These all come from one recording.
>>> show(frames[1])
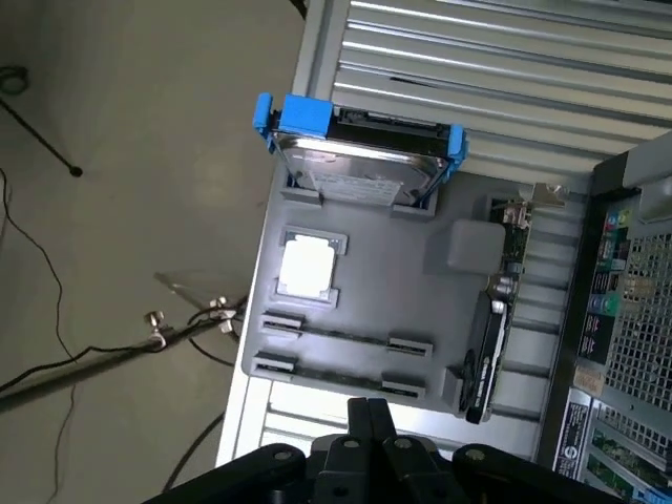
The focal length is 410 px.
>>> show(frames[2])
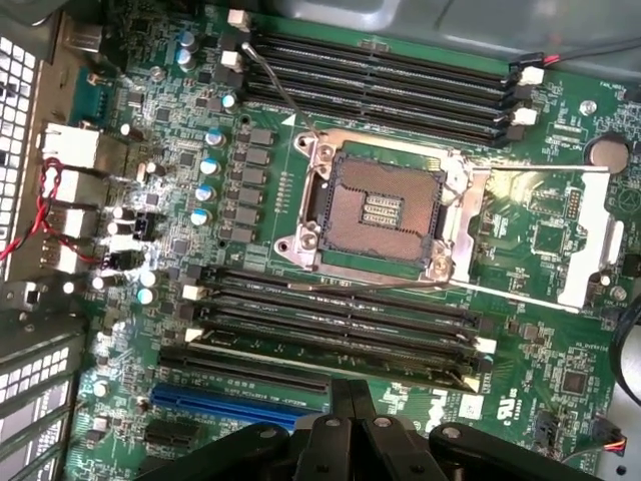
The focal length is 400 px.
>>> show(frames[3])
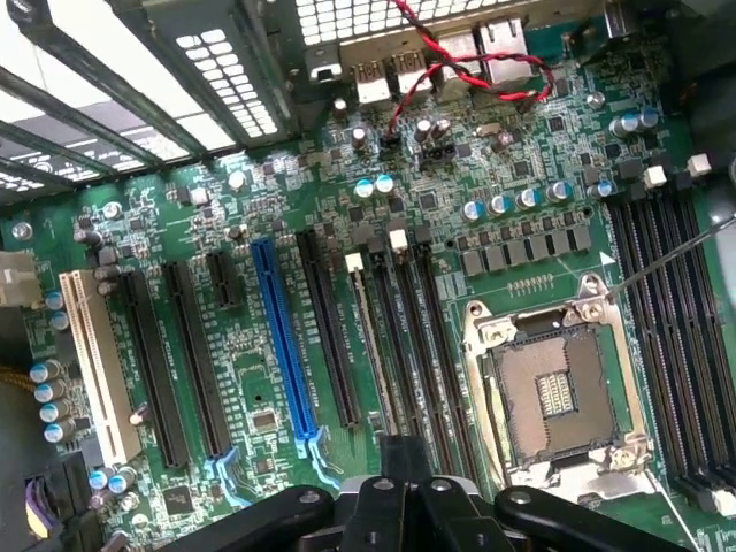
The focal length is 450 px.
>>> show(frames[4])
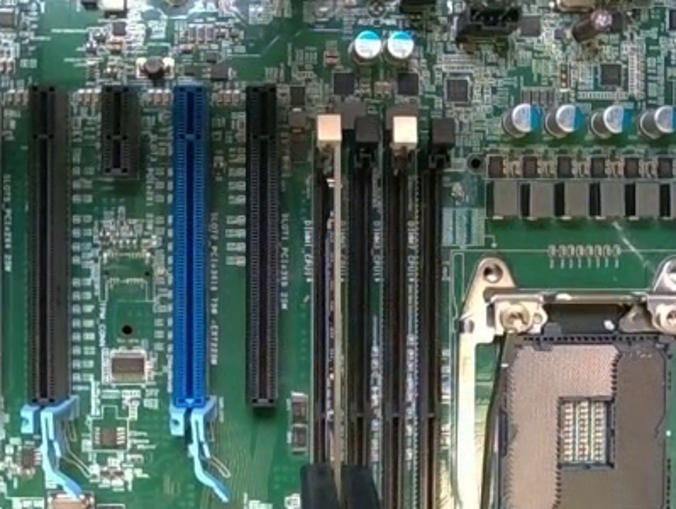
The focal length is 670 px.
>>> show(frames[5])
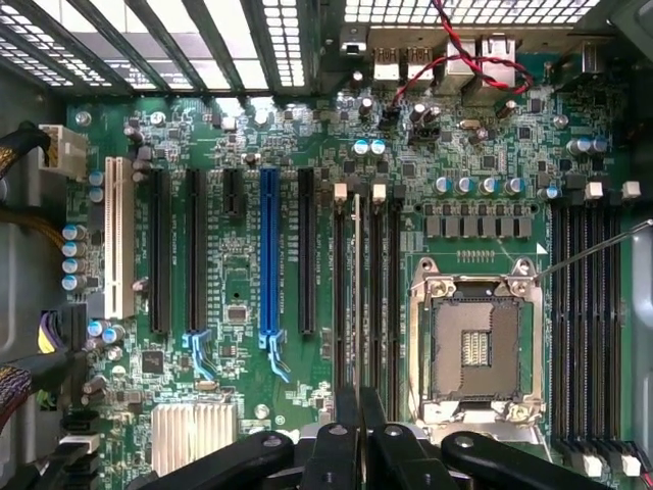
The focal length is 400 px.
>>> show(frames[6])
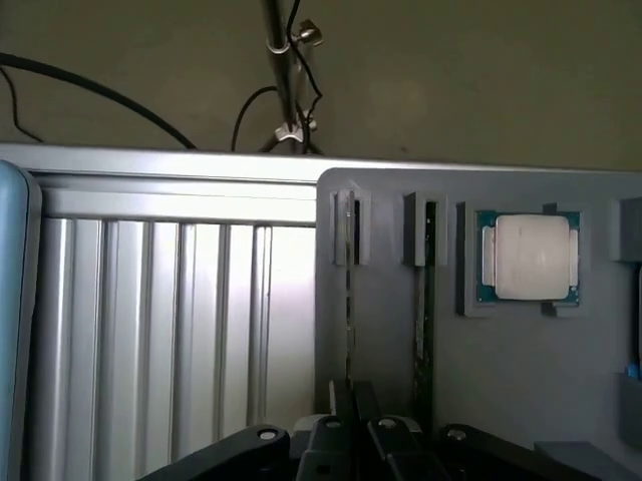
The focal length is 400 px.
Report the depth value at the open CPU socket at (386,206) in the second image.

About 21.0 cm

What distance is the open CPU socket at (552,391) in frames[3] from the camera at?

About 21.2 cm

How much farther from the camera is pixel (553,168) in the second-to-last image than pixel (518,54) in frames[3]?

5.1 cm

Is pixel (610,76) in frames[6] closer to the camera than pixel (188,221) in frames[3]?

No

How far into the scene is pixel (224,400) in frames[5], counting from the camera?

About 22.4 cm

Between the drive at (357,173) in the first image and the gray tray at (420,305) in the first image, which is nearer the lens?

The drive

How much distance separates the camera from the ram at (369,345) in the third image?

About 20.9 cm

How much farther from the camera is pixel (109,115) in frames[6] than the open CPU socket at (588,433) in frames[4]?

83.7 cm

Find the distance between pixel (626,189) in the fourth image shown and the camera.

About 20.1 cm

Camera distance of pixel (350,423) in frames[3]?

About 20.0 cm

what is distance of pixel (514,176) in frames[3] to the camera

About 21.0 cm

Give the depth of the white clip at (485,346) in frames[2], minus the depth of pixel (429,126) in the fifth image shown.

-3.3 cm

